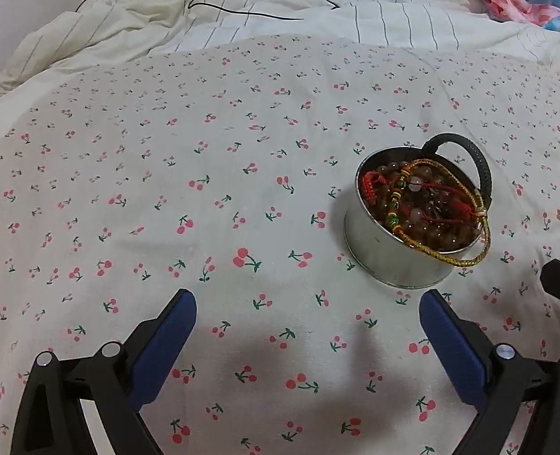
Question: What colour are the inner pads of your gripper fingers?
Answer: Dark blue

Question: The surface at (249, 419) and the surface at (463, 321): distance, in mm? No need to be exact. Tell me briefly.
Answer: About 128 mm apart.

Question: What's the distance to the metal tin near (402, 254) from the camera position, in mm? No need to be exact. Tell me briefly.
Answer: Estimated at 148 mm.

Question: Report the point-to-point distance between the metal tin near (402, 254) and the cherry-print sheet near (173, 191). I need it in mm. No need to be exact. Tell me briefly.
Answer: Approximately 185 mm.

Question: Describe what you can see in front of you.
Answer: A pale sheet with a small red print is spread out, and a round silver container stands on it towards the right. The container holds dark beads and cords, with a dark band and a yellowish cord sticking out over the rim. Your two dark gripper fingers reach in from the bottom corners.

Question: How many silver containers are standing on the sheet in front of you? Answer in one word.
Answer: One

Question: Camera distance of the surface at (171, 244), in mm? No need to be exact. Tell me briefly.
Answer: 198 mm.

